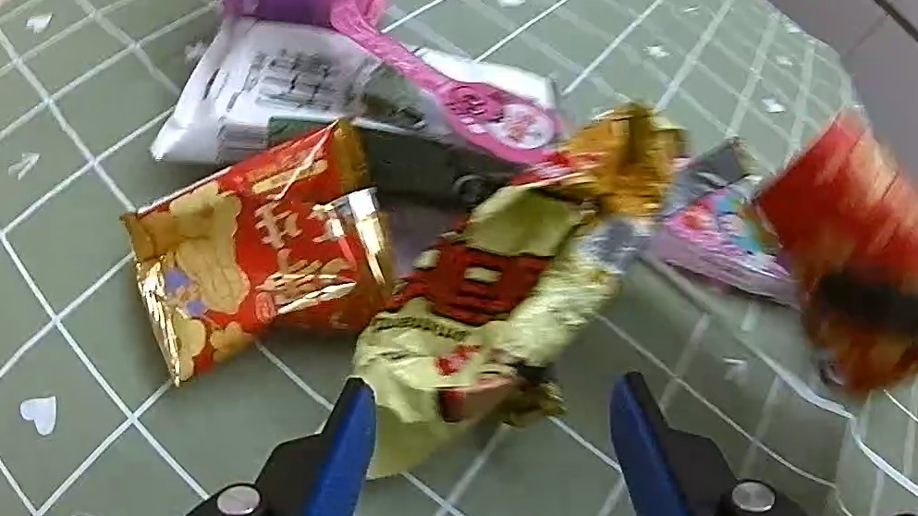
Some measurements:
Q: open gripper how much for the yellow wrapper near (x=503, y=292)? I need it in cm. Round it.
A: 5
Q: What depth would a depth sensor at the camera report for the yellow wrapper near (x=503, y=292)? I need it in cm. Round it.
A: 17
